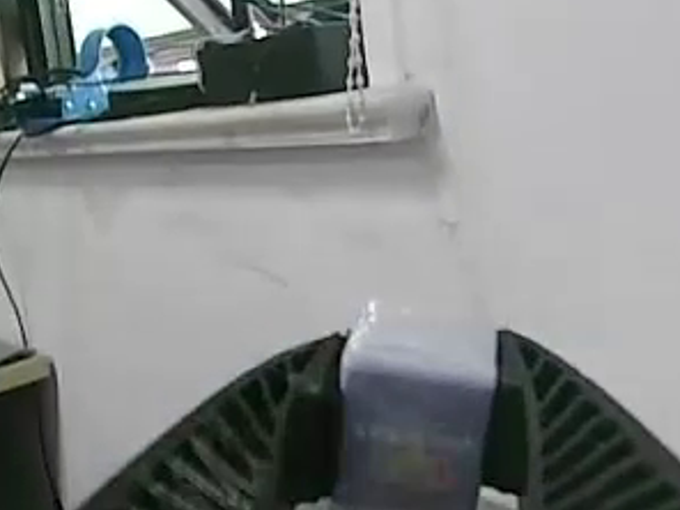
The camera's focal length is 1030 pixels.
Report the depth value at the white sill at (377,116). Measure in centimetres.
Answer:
75.4 cm from the camera.
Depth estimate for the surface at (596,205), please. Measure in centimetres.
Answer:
Somewhere near 62.0 cm.
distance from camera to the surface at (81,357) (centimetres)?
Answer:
I'd estimate 141.4 cm.
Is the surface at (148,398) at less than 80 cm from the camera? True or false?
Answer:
false
